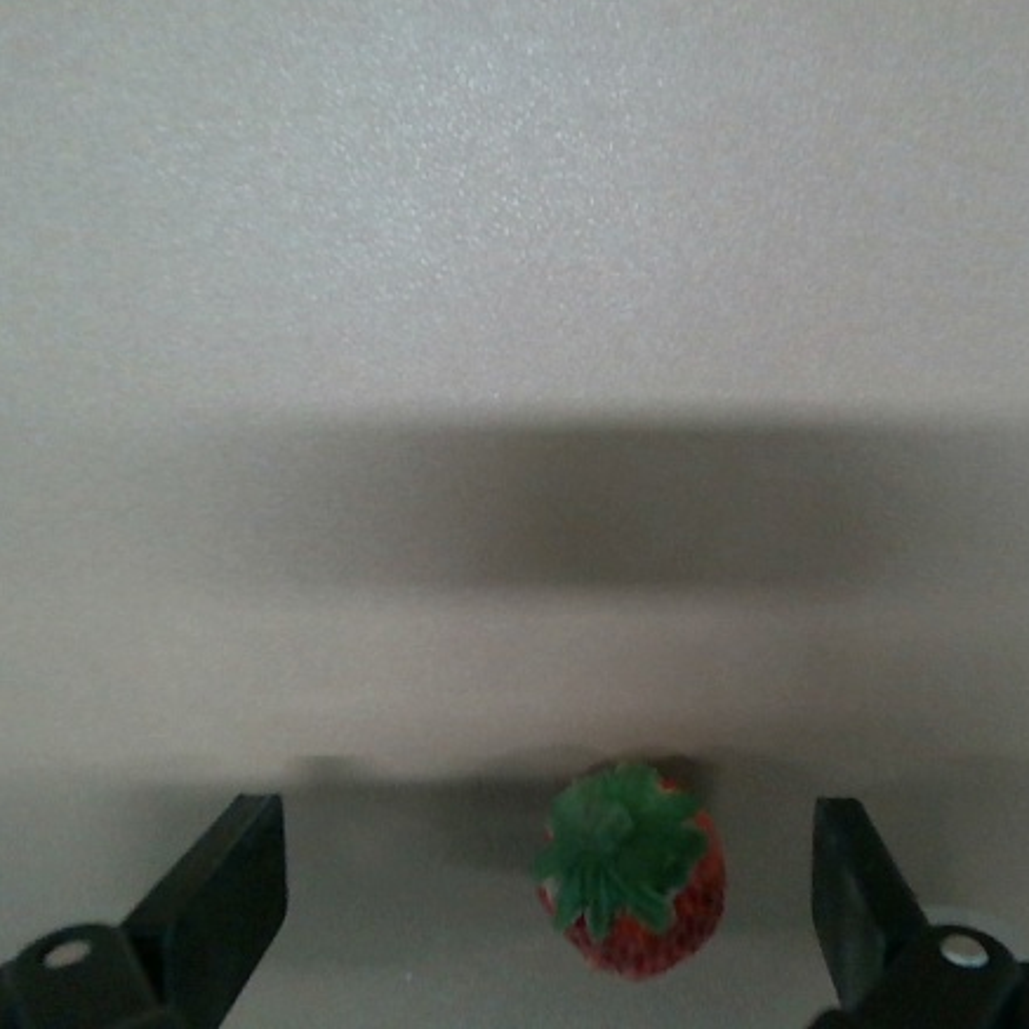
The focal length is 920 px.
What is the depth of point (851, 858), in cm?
12.8
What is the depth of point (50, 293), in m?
0.150
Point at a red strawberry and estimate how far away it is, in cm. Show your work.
Location: (629, 870)
Edges: (561, 793), (700, 944)
Size in pixels = √((700 - 561)² + (944 - 793)²) = 205 px
Actual size ≈ 3.3 cm
Depth = focal length · actual size / size in pixels = 920 · 3.3 / 205 = 14.8 cm
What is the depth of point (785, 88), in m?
0.147
